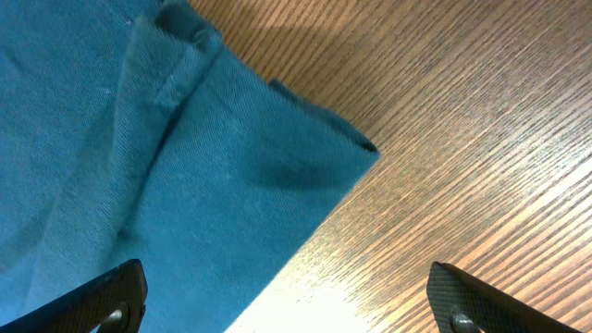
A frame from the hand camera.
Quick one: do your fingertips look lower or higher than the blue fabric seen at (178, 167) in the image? Lower.
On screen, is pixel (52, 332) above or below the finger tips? Below.
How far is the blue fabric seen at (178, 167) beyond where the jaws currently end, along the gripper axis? 6.5 cm.
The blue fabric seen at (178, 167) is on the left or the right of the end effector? Left.
